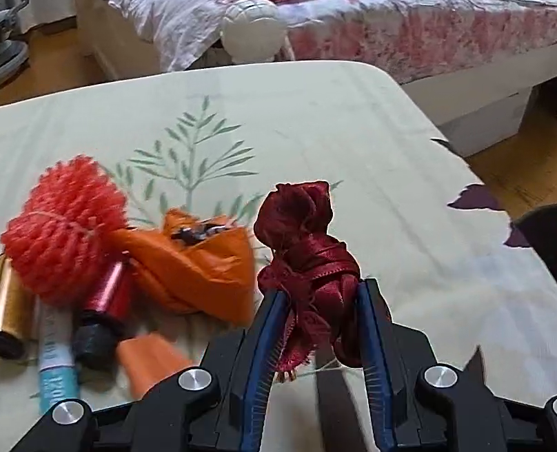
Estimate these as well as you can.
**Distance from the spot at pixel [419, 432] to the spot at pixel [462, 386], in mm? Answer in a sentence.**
The direct distance between the spot at pixel [462, 386] and the spot at pixel [419, 432] works out to 13 millimeters.

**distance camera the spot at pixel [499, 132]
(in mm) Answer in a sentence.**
In camera coordinates, the spot at pixel [499, 132] has a depth of 1368 millimeters.

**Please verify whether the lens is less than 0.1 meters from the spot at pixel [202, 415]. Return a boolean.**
True

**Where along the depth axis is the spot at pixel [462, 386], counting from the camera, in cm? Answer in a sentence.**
The spot at pixel [462, 386] is at a depth of 7.2 centimeters.

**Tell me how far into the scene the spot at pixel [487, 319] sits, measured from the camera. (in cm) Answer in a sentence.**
Along the camera's viewing axis, the spot at pixel [487, 319] is 19.7 centimeters out.

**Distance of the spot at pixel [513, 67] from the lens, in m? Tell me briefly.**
The spot at pixel [513, 67] sits 1.093 meters from the camera.

